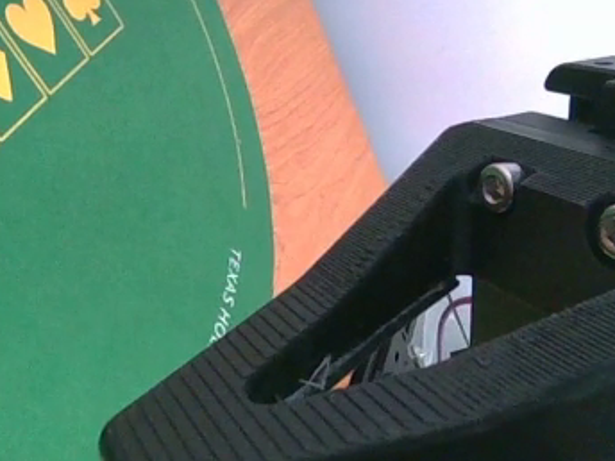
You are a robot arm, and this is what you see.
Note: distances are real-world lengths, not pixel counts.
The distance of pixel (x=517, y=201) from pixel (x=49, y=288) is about 26.1 centimetres.
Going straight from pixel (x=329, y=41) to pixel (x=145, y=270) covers 48.4 centimetres.
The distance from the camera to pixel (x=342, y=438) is 6.4 centimetres.
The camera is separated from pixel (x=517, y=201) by 9.6 centimetres.
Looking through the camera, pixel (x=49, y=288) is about 31.3 centimetres away.
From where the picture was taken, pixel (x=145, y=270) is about 37.6 centimetres away.
